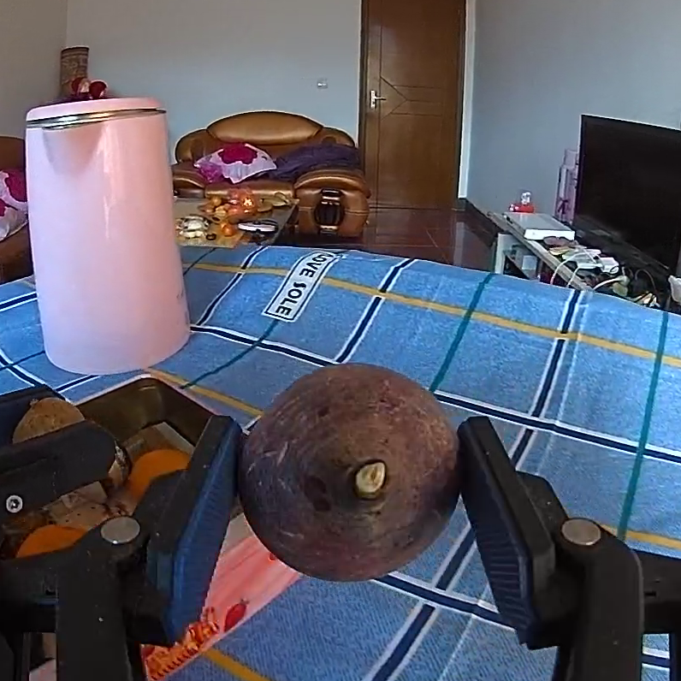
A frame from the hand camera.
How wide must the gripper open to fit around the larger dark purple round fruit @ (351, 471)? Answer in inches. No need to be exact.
Just about 2 in.
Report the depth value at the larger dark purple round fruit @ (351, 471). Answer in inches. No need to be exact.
I'd estimate 4 in.
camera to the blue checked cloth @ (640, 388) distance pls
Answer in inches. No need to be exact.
About 13 in from the camera.
